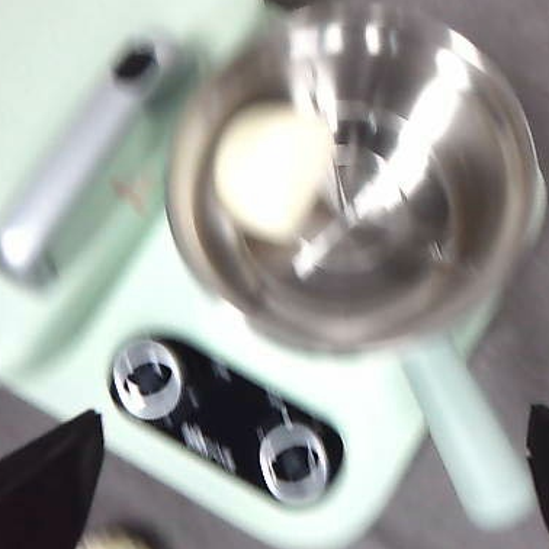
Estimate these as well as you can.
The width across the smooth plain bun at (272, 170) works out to 0.049 m.
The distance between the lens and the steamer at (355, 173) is 0.312 m.
